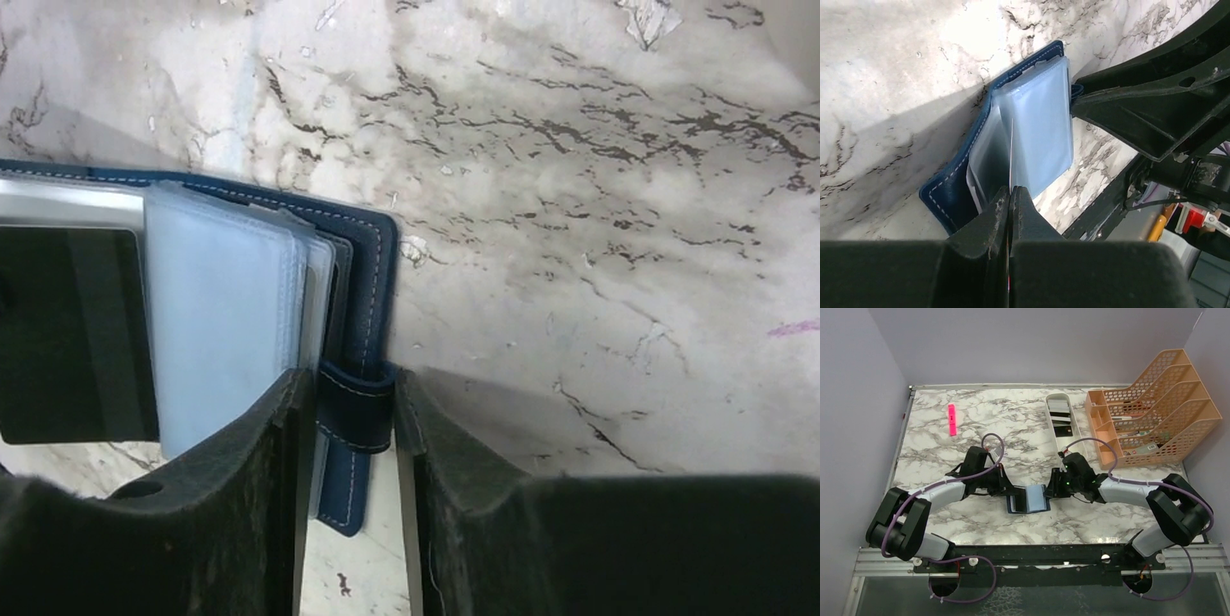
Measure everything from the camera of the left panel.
[request] With a tolerance of 50 mm, is the gripper pointed at the thin black credit card seen at (x=64, y=334)? True or false?
[reply] false
[request] Tell me the along-axis distance from the gripper's tips to the thin black credit card seen at (x=64, y=334). Answer in mm.
[reply] 26 mm
